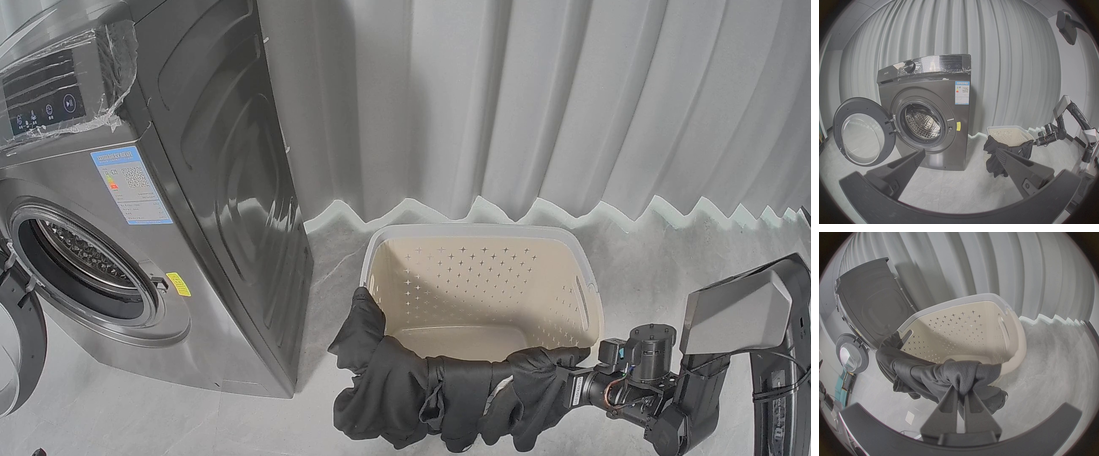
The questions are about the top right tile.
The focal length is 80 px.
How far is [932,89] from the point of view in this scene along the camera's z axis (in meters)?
0.351

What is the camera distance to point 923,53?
0.709 metres

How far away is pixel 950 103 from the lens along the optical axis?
14.71 inches

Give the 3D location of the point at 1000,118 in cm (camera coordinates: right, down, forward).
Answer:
(60.5, 9.1, 100.4)

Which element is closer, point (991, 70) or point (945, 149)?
point (945, 149)

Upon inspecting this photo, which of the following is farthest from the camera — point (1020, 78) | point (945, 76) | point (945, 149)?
point (1020, 78)

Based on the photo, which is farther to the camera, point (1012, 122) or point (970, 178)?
point (1012, 122)

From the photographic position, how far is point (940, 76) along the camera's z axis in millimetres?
328

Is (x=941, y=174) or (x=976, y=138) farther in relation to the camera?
(x=976, y=138)

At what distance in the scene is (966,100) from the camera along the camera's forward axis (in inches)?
14.41

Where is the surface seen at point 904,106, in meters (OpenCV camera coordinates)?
(-0.322, -0.031, 0.389)

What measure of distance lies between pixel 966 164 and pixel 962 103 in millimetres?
631

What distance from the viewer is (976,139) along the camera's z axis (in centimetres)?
101.6

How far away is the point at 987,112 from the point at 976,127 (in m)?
0.269

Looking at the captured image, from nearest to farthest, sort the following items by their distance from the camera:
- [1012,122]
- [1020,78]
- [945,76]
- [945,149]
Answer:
1. [945,76]
2. [945,149]
3. [1020,78]
4. [1012,122]

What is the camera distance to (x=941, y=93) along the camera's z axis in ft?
1.173

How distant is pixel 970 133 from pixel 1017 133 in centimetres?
62.2

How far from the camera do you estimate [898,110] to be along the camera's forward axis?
401 millimetres

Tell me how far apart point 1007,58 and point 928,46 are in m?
0.973

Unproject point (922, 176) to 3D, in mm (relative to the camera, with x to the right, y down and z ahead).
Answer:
(-318, 572, 500)

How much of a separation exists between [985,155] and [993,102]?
2.116 ft

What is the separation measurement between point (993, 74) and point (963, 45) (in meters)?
0.497

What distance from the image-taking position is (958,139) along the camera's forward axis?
44.7cm
